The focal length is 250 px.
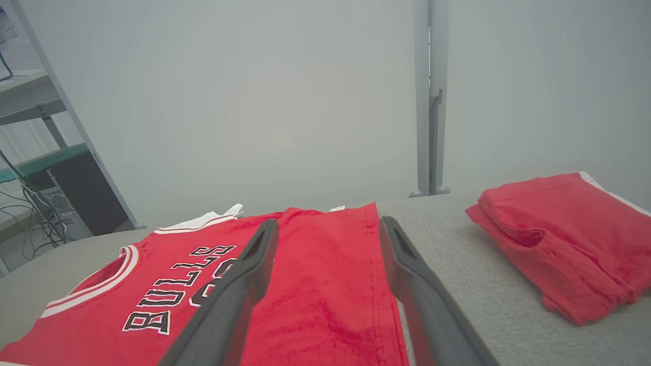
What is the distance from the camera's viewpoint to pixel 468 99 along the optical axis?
59.1 cm

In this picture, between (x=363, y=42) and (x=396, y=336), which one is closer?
(x=396, y=336)

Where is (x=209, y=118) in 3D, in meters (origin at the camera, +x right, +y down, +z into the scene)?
(-0.310, -0.230, 0.672)

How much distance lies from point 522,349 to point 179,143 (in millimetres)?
824

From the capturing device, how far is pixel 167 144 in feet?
2.356

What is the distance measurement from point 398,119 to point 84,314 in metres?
0.671

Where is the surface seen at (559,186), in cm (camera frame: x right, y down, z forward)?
(26.0, -1.9, 27.0)

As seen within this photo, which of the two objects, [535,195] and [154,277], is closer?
[535,195]

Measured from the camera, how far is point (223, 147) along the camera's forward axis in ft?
2.316

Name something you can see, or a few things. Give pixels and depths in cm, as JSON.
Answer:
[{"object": "hem", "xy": [388, 312], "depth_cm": 21.9}, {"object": "red garment", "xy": [559, 239], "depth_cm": 20.9}]

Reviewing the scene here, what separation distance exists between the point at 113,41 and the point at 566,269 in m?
0.943

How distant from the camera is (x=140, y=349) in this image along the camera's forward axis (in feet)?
0.752

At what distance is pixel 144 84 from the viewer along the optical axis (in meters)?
0.644

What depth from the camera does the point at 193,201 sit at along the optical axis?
80.2 centimetres

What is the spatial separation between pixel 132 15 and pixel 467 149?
0.885m

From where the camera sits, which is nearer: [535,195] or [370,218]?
[535,195]

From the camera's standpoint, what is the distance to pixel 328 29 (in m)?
0.554

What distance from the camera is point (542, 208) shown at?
24.6 cm
